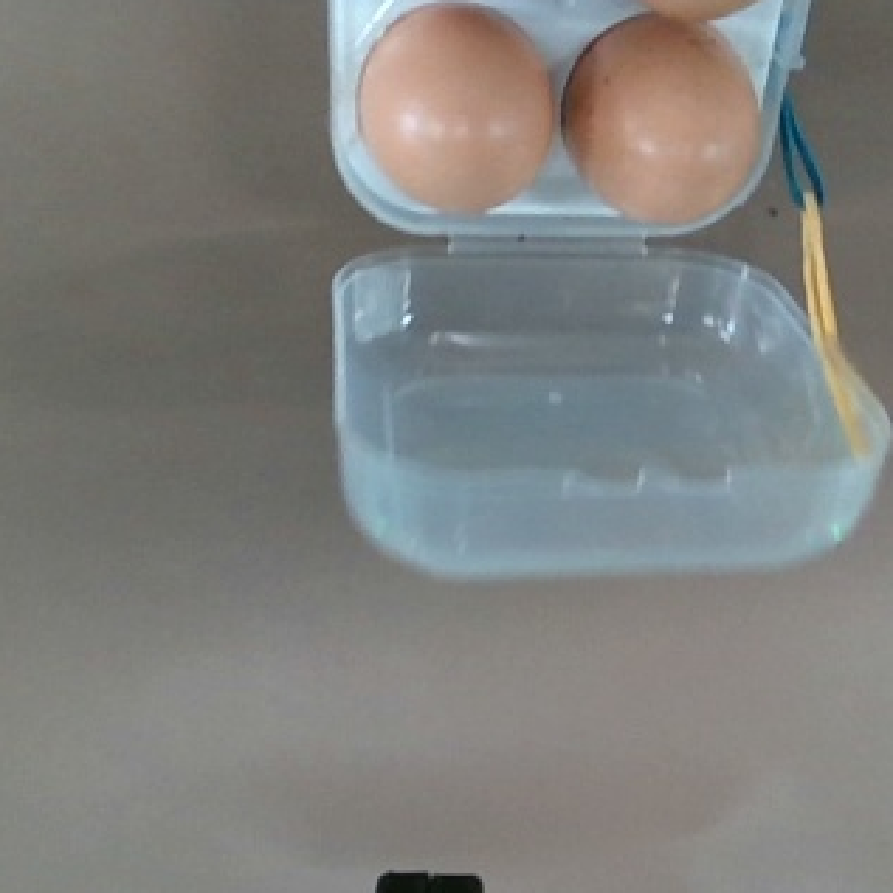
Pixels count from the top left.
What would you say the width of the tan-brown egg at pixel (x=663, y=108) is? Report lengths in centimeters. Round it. roughly 4 cm
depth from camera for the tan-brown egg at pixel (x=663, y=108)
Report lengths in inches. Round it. Around 9 in.
